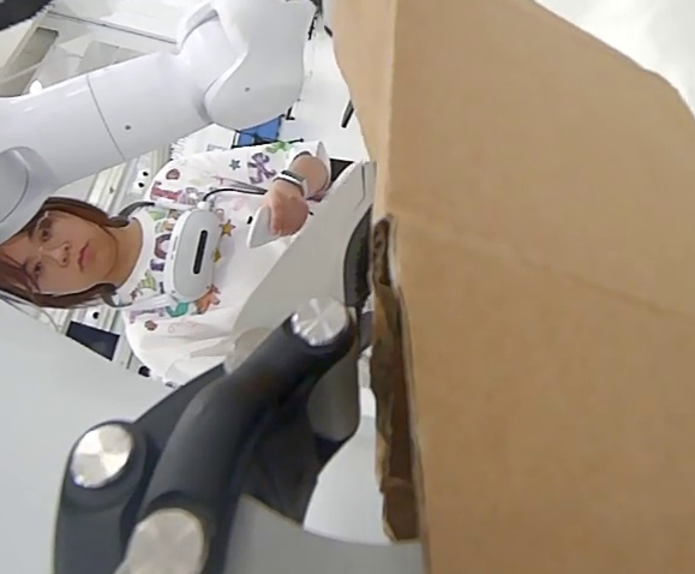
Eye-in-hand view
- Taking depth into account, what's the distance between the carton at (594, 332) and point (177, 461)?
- 5.0 cm.
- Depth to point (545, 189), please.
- 7.5 cm.
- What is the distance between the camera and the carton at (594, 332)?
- 6.7 cm.
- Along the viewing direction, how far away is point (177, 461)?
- 7.1 cm.
